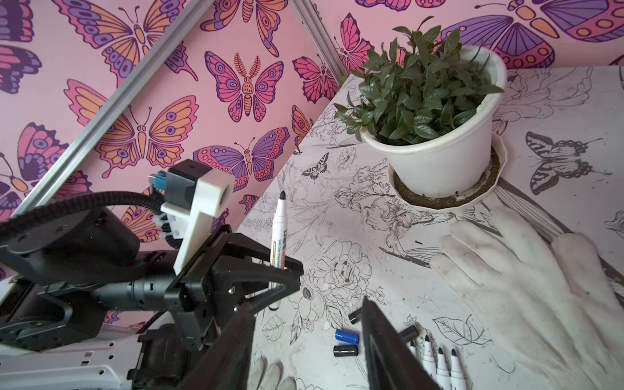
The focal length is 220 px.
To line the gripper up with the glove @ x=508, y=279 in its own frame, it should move 9 inches right and 4 inches down.
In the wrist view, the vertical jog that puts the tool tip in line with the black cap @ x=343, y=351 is 10 inches down.
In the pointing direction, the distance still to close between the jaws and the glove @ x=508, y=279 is 5 inches.
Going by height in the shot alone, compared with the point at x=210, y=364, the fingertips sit higher.
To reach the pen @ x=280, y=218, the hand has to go left.
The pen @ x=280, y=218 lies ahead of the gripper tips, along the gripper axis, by 4 inches.
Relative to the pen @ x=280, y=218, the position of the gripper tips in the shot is lower.
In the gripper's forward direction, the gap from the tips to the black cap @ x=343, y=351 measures 5 inches.
